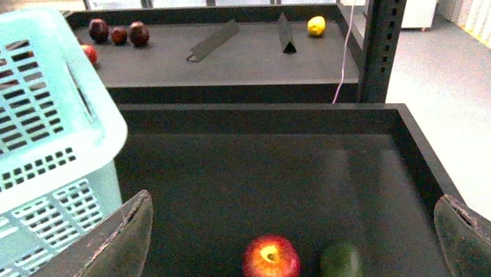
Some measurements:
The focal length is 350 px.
(1) Per the end effector's camera, does it need to go up or down to point at the apple?
Solution: down
(2) how far do I still have to push forward to be even with the apple
(Unit: inches)
Solution: ~9.0 in
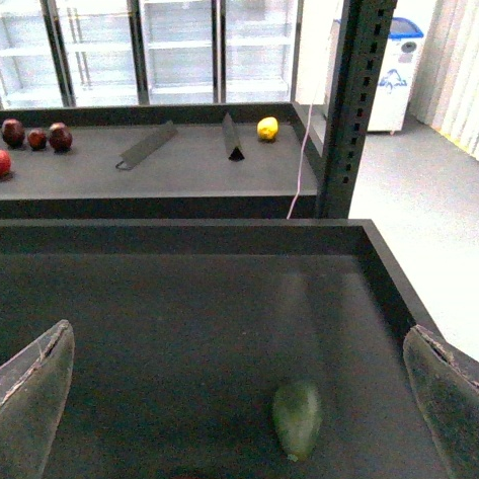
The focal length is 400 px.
(3) Per the end effector's camera, does it need to go up or down to point at the dark green avocado?
Solution: down
(4) how far do I still have to push forward to be even with the dark green avocado
(Unit: inches)
Solution: ~9.0 in
